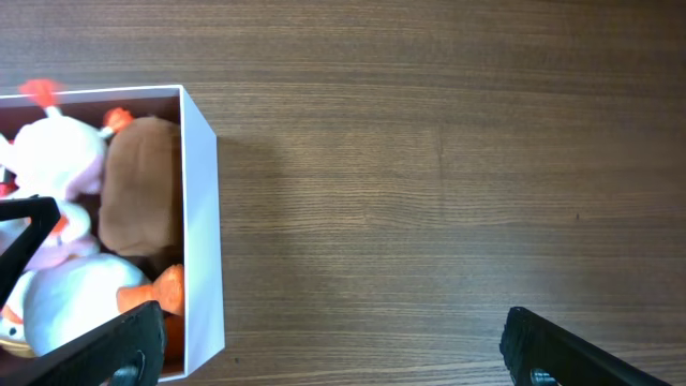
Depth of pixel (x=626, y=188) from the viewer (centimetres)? 35.0 cm.
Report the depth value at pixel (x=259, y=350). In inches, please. 11.3 in.
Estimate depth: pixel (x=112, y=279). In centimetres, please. 23.6 cm.
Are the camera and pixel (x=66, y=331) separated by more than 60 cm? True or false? False.
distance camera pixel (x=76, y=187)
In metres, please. 0.247 m.
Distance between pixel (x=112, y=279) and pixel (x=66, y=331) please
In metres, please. 0.040 m.
